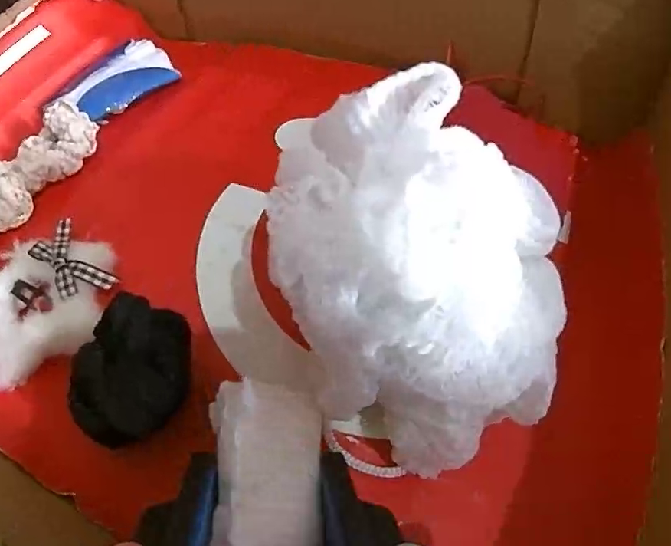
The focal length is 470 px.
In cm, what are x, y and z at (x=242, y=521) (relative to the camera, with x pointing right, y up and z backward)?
(-2.0, -5.6, -9.4)

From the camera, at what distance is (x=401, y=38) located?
230mm

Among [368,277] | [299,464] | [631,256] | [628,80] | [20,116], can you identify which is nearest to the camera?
[368,277]

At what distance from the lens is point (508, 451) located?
129 mm

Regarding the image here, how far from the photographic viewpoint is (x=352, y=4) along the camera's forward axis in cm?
22.5

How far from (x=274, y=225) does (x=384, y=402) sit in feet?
0.15

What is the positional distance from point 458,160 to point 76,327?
0.406 ft

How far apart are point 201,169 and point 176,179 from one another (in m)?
0.01

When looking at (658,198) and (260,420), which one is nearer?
(260,420)

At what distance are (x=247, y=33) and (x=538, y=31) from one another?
170mm

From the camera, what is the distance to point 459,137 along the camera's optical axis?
8.7cm

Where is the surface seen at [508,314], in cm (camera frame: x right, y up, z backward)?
(3.4, -0.7, -8.9)

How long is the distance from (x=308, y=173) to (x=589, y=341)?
0.11 meters

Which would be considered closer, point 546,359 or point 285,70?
point 546,359

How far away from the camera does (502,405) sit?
92mm

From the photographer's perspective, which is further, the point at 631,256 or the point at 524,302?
the point at 631,256

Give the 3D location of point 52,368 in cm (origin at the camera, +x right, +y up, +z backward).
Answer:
(-9.5, -3.0, -13.6)

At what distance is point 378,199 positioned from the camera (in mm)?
85

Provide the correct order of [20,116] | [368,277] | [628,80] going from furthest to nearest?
1. [20,116]
2. [628,80]
3. [368,277]

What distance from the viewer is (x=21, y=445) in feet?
0.38

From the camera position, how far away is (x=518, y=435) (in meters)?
0.13

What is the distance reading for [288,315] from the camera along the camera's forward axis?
154mm

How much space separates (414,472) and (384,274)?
0.07 metres
